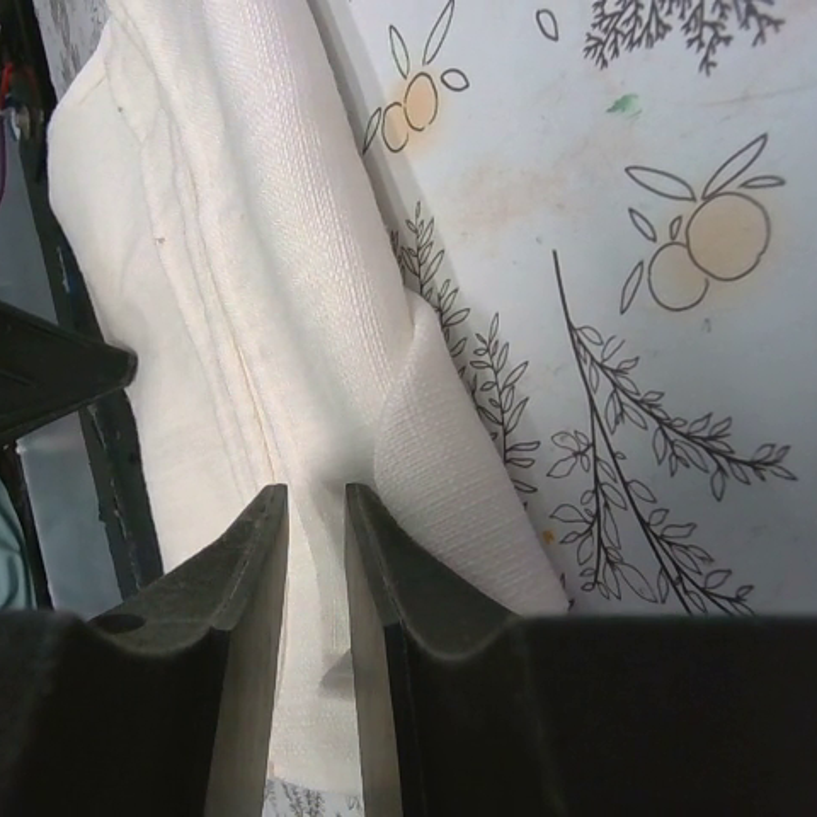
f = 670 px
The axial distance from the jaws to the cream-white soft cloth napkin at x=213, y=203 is 68 mm.
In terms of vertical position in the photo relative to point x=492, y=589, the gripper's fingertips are further up.
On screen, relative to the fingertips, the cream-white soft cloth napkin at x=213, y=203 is higher.
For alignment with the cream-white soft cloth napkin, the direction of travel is left.
